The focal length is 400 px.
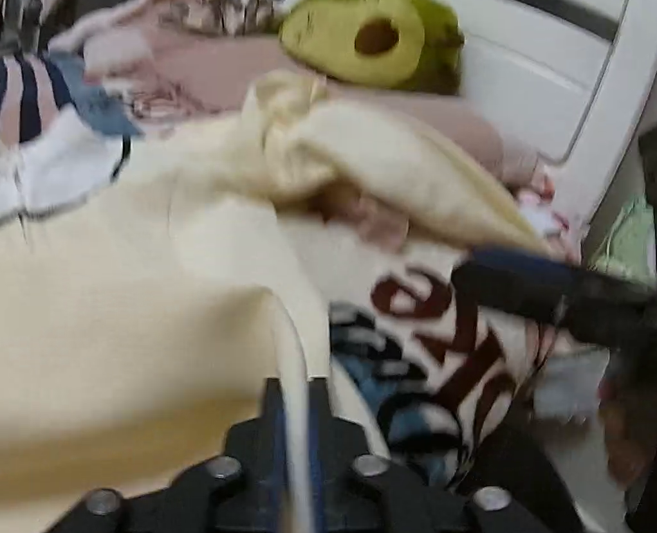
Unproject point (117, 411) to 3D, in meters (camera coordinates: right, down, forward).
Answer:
(-0.083, 0.057, 0.132)

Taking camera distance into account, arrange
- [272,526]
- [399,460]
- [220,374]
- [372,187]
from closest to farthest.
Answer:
[272,526] → [220,374] → [399,460] → [372,187]

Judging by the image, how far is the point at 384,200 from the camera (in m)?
0.334

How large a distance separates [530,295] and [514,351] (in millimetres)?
225

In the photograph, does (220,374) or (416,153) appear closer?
(220,374)

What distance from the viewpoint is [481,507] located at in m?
0.064

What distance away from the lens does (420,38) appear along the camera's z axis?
0.583 m

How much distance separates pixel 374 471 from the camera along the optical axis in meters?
0.076

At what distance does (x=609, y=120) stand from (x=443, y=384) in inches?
23.80

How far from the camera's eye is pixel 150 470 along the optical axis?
130 mm

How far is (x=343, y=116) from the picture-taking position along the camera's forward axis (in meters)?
0.367

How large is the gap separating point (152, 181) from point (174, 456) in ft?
0.710

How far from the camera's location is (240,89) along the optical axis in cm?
53.7

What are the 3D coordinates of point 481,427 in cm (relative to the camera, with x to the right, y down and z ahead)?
(10.5, 10.7, 23.8)

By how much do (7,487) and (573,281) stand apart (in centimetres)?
21.9

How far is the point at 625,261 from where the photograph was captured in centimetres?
56.2

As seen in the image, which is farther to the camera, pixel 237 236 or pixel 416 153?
pixel 416 153

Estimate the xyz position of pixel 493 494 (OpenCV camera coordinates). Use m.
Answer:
(0.035, 0.046, 0.067)

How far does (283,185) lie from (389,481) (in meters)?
0.279

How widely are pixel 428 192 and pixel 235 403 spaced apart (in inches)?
10.43

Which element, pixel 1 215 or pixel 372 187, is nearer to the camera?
pixel 1 215

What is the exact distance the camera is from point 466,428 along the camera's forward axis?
22.8cm

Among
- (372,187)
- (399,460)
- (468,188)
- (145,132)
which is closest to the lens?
(399,460)
